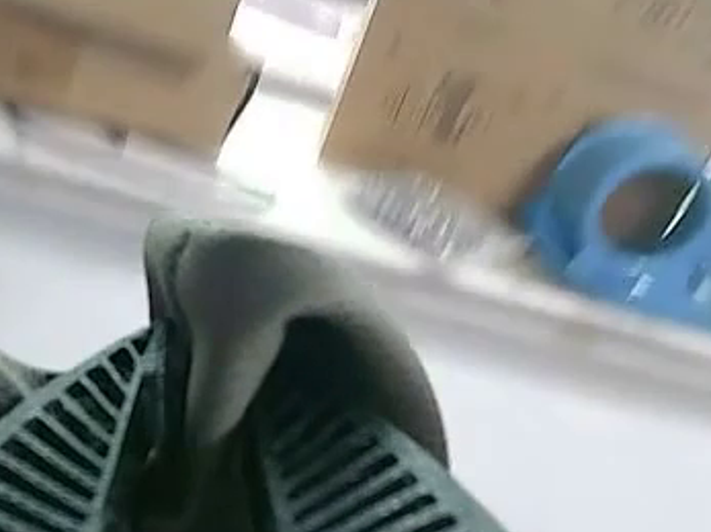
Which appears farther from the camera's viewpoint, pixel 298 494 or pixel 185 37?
pixel 185 37

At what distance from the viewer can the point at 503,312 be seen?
1.771 ft

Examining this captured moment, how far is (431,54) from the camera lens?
1.796 feet

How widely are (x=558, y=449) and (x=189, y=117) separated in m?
0.302

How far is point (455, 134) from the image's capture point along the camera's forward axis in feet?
1.893

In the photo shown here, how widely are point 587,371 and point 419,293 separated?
11.9 centimetres

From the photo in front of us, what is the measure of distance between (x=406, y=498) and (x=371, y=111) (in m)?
0.480

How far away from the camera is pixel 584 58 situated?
1.825 feet

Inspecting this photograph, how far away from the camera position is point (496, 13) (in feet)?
1.761

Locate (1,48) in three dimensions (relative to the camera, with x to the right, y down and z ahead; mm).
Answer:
(-193, -119, 484)

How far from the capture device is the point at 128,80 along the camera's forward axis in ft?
1.660

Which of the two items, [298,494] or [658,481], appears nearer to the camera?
[298,494]

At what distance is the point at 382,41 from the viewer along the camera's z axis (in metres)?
0.541

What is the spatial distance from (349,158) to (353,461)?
485 mm

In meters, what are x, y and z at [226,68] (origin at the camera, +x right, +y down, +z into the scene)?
(-0.073, -0.112, 0.513)

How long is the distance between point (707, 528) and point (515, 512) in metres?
0.131

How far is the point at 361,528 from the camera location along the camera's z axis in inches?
3.74

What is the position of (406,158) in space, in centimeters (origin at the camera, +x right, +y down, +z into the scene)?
(3.2, -6.8, 58.4)

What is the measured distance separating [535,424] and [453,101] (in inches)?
7.95

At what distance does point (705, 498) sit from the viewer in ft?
2.060
